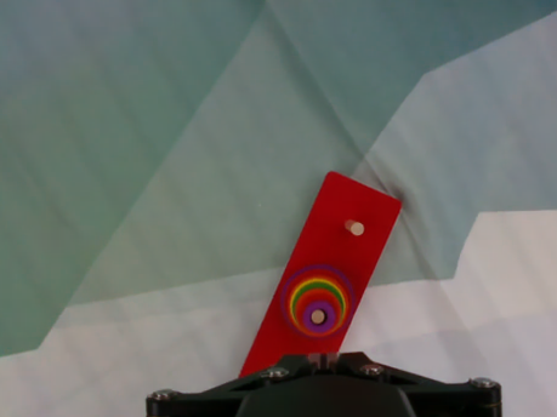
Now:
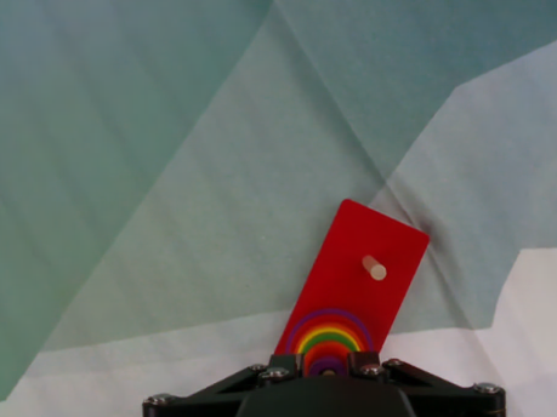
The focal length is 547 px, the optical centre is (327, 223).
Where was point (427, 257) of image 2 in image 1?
[400, 220]
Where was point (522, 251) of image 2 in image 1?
[480, 214]
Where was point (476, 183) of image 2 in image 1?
[441, 157]
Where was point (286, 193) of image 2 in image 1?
[279, 167]
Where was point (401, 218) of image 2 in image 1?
[377, 187]
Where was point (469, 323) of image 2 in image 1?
[435, 274]
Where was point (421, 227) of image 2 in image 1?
[394, 194]
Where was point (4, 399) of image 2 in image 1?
[36, 347]
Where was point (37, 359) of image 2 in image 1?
[65, 312]
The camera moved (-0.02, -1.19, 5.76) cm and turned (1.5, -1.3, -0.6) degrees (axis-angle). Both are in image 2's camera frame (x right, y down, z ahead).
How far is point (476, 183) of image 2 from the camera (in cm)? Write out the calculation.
Match in image 1: (441, 157)
Lens distortion: small
Without the rotation = (441, 157) rotated by (-1.5, 1.3, 0.6) degrees = (454, 172)
Parallax in x = 454 − 476 = -22 px
Pixels from centre = 454 − 327 = 127 px
Depth = (focal length × move right − pixels from centre × move ahead) / parallax = (547 × (-0.02) − 127 × 5.76) / (-22) = (-10.94 − 731.52) / (-22) = -742.46 / (-22) = 33.7 cm
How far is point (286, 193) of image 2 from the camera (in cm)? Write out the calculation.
Match in image 1: (279, 167)
Lens distortion: small
Without the rotation = (279, 167) rotated by (-1.5, 1.3, 0.6) degrees = (292, 181)
Parallax in y = 181 − 193 = -12 px
Pixels from centre = 181 − 223 = -42 px
Depth = (focal length × move down − pixels from centre × move ahead) / parallax = (547 × (-1.19) − (-42) × 5.76) / (-12) = (-650.93 − (-241.92)) / (-12) = -409.01 / (-12) = 34.1 cm
